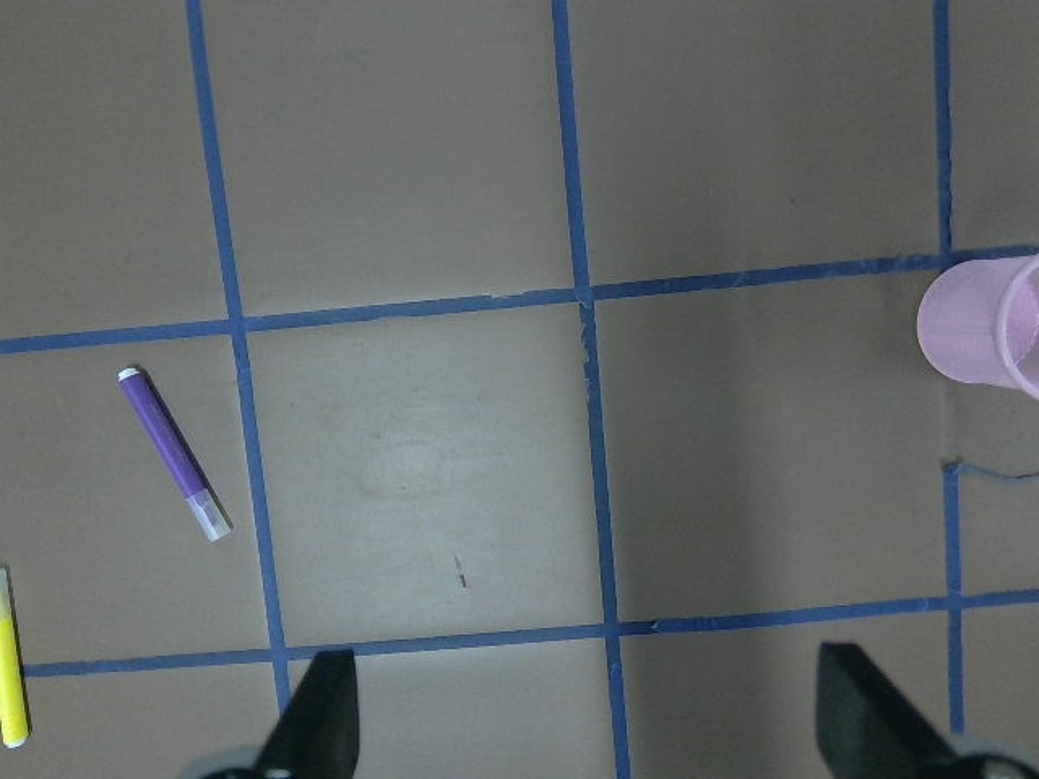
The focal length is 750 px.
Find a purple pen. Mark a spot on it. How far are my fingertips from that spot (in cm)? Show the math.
Where the fingertips would meet: pixel (582, 662), depth: about 16.0 cm
Purple pen: pixel (172, 453), depth: about 52.6 cm
Forward = object depth - fingertip depth = 52.6 - 16.0 = 36.6 cm
Right of the fingertips: about -25.8 cm
Down from the fingertips: about -1.5 cm
Straight-line distance = sqrt(forward^2 + right^2 + down^2) = sqrt(36.6^2 + (-25.8)^2 + (-1.5)^2) = 44.8 cm
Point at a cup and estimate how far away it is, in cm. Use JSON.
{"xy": [984, 325], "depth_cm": 42.1}
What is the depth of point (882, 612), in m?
0.529
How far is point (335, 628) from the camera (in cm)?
54.4
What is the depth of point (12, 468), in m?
0.538
